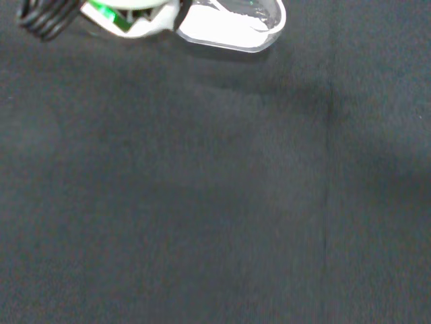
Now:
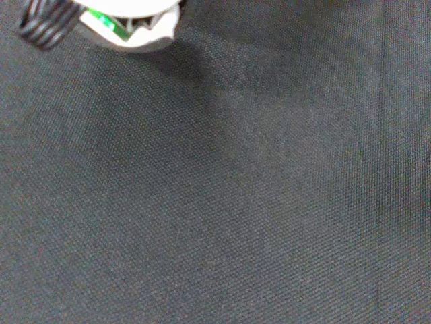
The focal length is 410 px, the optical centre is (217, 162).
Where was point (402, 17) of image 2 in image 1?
[345, 62]
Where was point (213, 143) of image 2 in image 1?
[221, 156]
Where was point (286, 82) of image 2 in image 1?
[266, 114]
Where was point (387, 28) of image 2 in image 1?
[334, 70]
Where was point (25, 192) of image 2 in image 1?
[113, 192]
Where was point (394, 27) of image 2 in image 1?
[340, 69]
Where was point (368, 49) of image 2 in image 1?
[321, 87]
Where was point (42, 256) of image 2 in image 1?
[127, 228]
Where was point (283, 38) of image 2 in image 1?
[263, 84]
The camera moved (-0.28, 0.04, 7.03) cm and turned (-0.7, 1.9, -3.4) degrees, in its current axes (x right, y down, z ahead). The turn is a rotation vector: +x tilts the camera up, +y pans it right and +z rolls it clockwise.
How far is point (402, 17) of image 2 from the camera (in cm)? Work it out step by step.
Same point in image 1: (345, 62)
Lens distortion: small
Without the rotation = (345, 62) rotated by (0.7, -1.9, 3.4) degrees = (336, 65)
Shift in x = 336 - 402 = -66 px
Pixels from centre = 336 - 217 = 119 px
Depth = (focal length · move right - pixels from centre · move ahead) / shift = (410 · (-0.28) - 119 · 7.03) / (-66) = (-114.8 - 836.57) / (-66) = -951.37 / (-66) = 14.4 cm
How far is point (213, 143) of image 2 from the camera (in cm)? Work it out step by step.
Same point in image 1: (221, 156)
Lens distortion: small
Without the rotation = (221, 156) rotated by (0.7, -1.9, 3.4) degrees = (208, 151)
Shift in y = 151 - 143 = 8 px, too small to triangulate
Estimated depth ≈ 11.7 cm
